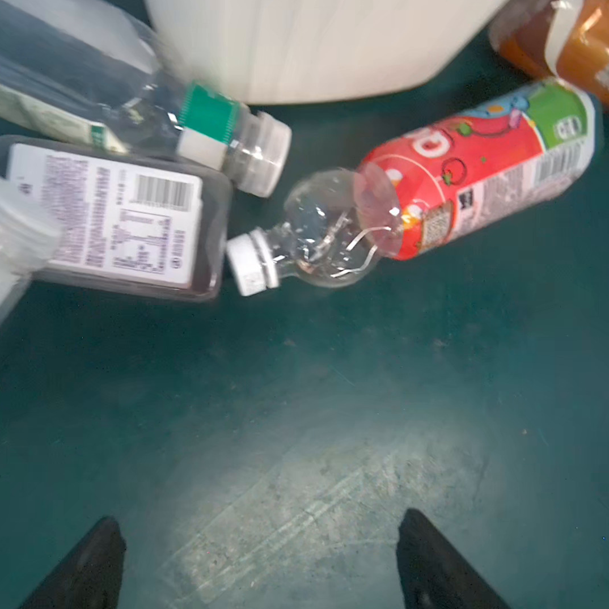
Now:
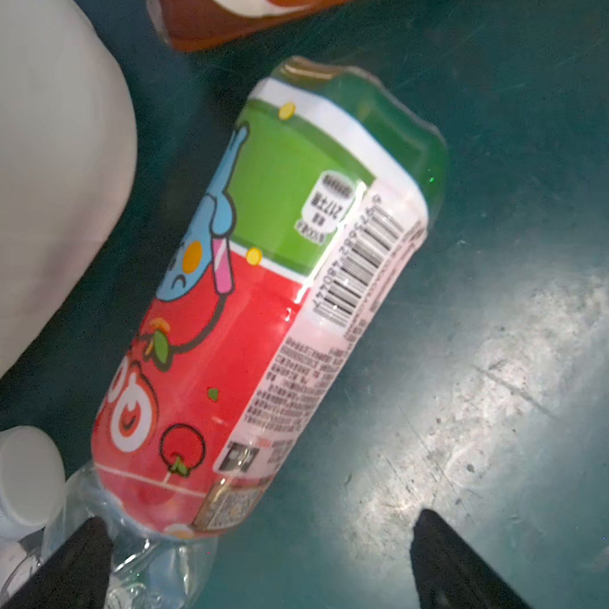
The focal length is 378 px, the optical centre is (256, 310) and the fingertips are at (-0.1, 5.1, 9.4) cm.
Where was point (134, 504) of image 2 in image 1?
[410, 180]
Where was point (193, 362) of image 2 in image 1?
[481, 141]
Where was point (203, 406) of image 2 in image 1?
[474, 161]
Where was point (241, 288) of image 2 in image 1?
[520, 129]
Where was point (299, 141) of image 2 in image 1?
[570, 99]
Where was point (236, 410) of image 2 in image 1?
[487, 173]
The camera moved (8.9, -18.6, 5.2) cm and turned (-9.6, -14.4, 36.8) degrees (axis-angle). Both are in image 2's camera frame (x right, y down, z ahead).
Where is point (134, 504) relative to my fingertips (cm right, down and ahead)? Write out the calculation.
Match in image 1: (410, 180)
Lens distortion: small
Without the rotation = (410, 180) rotated by (9.6, 14.4, -36.8) degrees = (388, -31)
Shift in y = -31 - 504 = -535 px
Pixels from centre = -31 - 310 = -341 px
Depth = (focal length * move down - pixels from centre * move ahead) / shift = (378 * (-18.6) - (-341) * 5.2) / (-535) = (-7030.8 - (-1773.2)) / (-535) = -5257.6 / (-535) = 9.8 cm
Right of the camera ~ -3.2 cm
Down from the camera ~ 4.7 cm
Offset = (right, down, depth) - fingertips = (-3.2, 4.7, 9.8) - (-0.1, 5.1, 9.4) = (-3.1, -0.4, 0.4) cm
Between the fingers? maybe
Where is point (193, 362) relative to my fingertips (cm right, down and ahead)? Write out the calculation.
Match in image 1: (481, 141)
Lens distortion: small
Without the rotation = (481, 141) rotated by (9.6, 14.4, -36.8) degrees = (439, -153)
Shift in y = -153 - 362 = -515 px
Pixels from centre = -153 - 310 = -463 px
Depth = (focal length * move down - pixels from centre * move ahead) / shift = (378 * (-18.6) - (-463) * 5.2) / (-515) = (-7030.8 - (-2407.6)) / (-515) = -4623.2 / (-515) = 9.0 cm
Right of the camera = (x - centre x) * depth / focal length = (193 - 256) * 9.0 / 378 = -1.5 cm
Down from the camera = (y - centre y) * depth / focal length = (362 - 310) * 9.0 / 378 = 1.2 cm
Offset = (right, down, depth) - fingertips = (-1.5, 1.2, 9.0) - (-0.1, 5.1, 9.4) = (-1.4, -3.9, -0.4) cm
Between the fingers? no
